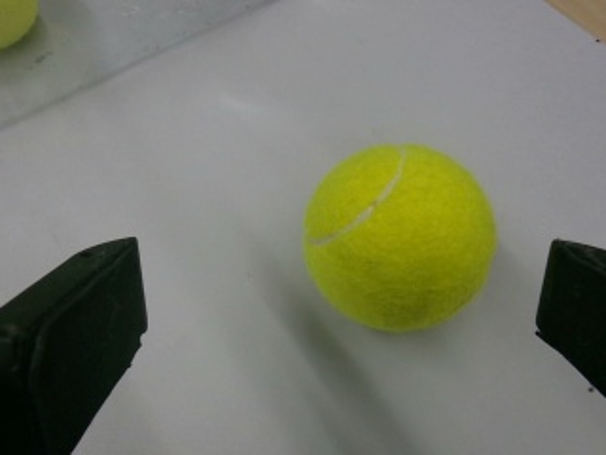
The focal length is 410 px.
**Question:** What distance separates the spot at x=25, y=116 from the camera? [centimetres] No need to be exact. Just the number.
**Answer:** 22

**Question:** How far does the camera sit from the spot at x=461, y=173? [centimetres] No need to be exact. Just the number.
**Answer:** 13

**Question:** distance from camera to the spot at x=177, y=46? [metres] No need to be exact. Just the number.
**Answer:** 0.23

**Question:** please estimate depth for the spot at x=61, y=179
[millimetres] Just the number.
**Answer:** 199

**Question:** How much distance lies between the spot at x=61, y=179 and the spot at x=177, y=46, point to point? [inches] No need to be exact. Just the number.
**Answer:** 4

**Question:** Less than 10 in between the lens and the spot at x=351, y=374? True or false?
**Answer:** True

